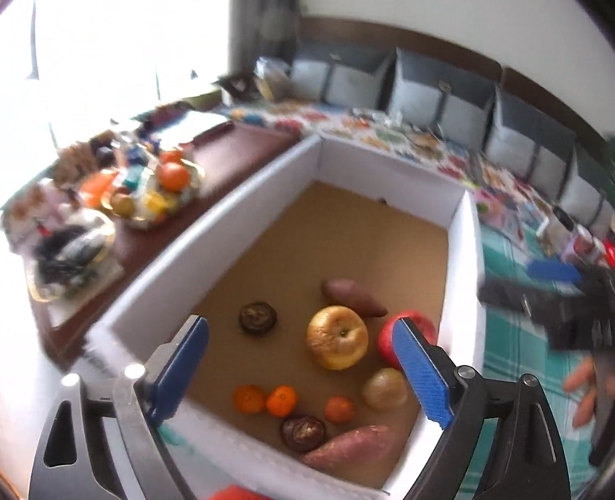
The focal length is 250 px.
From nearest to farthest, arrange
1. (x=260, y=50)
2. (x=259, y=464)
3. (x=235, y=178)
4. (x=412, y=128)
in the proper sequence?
(x=259, y=464)
(x=235, y=178)
(x=412, y=128)
(x=260, y=50)

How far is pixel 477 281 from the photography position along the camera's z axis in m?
0.229

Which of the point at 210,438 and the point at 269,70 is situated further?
the point at 269,70

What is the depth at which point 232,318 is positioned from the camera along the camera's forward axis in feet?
0.911

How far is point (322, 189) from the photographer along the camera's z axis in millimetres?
482

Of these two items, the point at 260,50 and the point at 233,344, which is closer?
the point at 233,344

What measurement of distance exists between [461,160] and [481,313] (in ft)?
3.319

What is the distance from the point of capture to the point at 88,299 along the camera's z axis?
1.100 feet

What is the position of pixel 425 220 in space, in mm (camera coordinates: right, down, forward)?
(227, -57, 446)

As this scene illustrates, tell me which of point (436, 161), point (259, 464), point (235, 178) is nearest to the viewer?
point (259, 464)

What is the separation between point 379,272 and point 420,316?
0.379ft

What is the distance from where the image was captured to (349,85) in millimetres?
1154

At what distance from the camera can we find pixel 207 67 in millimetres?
1327

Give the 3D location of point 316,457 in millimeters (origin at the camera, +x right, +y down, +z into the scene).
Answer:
(10, 181, 166)

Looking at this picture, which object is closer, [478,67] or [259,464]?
[259,464]

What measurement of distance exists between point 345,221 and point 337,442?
33.0cm

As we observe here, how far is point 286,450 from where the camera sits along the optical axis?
181 millimetres

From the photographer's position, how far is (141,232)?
18.33 inches

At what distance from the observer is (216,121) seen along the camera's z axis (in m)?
0.871

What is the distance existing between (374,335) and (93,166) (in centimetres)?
104.6

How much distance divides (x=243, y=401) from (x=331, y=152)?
1.411ft

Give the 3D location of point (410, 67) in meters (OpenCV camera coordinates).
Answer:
(0.561, -0.977, 1.015)

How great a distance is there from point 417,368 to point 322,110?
1305 millimetres
